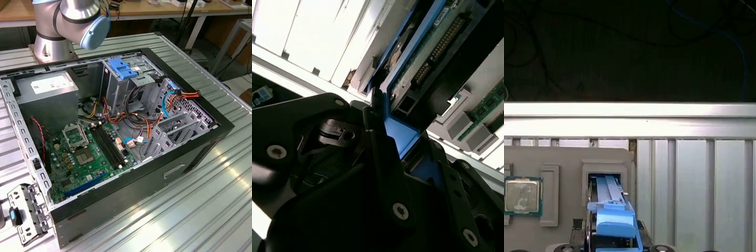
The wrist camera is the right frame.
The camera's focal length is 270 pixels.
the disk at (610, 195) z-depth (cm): 17.5
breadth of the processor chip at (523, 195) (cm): 3.7
